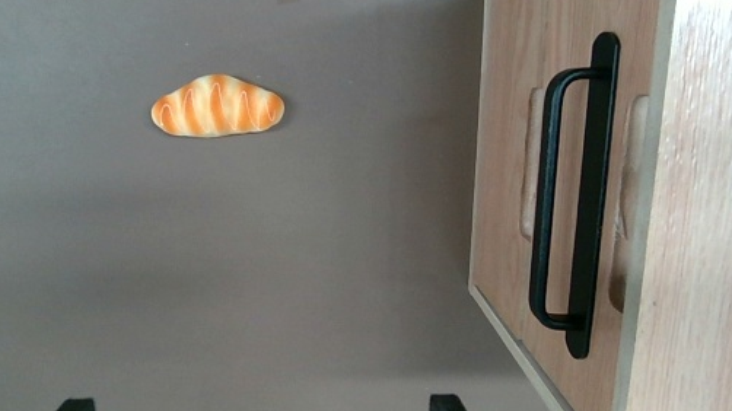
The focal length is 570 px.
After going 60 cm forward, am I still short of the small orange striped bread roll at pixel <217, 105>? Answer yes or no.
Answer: No
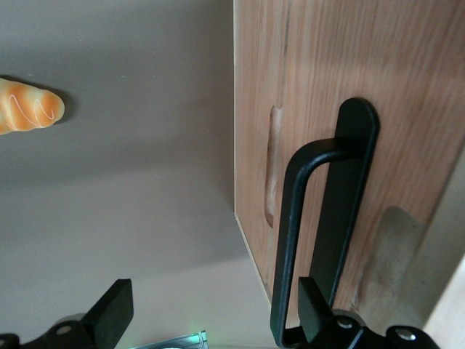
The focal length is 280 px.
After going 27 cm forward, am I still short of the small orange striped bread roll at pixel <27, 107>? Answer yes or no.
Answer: No
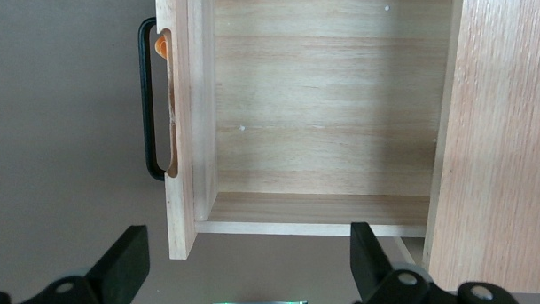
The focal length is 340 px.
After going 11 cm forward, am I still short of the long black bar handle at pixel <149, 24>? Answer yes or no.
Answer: Yes
